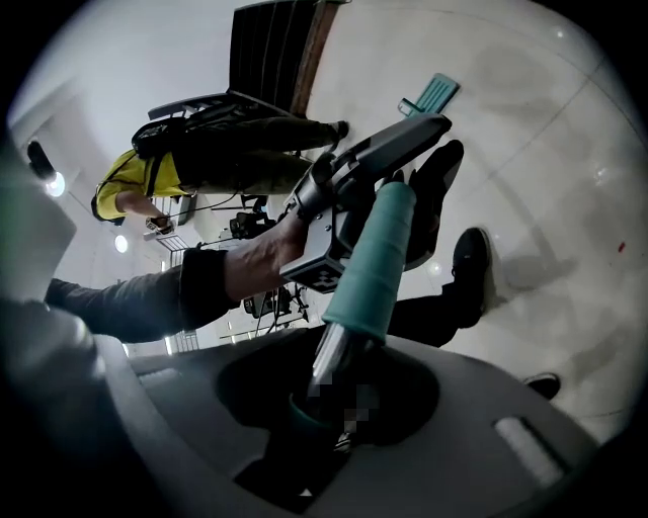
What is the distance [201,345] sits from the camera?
280.9 cm

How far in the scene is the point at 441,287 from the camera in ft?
1.459

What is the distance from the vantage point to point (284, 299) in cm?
264.9
